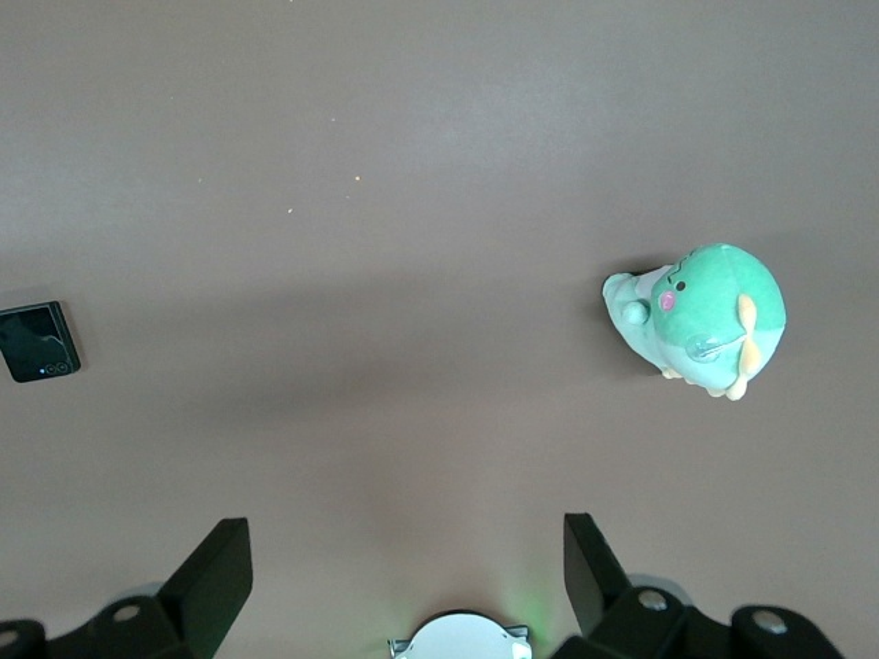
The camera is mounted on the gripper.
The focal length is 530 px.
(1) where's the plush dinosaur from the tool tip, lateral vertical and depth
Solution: 22.5 cm to the right, 4.1 cm up, 26.9 cm forward
